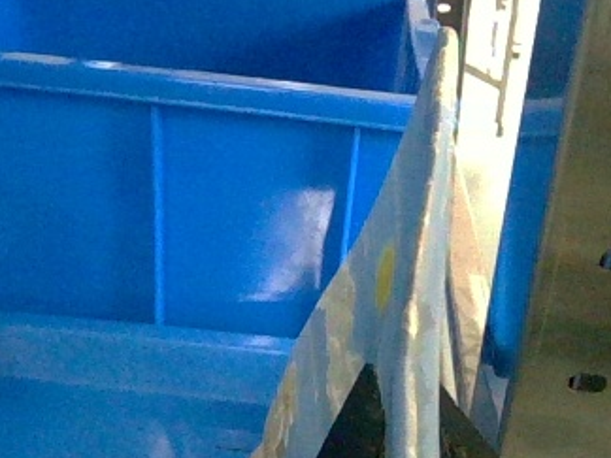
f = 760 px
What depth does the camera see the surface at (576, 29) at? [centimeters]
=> Around 18.2 cm
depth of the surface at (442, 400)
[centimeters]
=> Around 8.7 cm
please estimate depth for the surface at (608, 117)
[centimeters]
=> Around 18.9 cm
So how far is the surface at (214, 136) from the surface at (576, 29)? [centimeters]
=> Around 22.1 cm
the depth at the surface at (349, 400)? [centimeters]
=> Around 8.7 cm
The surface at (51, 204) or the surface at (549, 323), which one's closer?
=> The surface at (549, 323)
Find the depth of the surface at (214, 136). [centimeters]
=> Around 37.3 cm
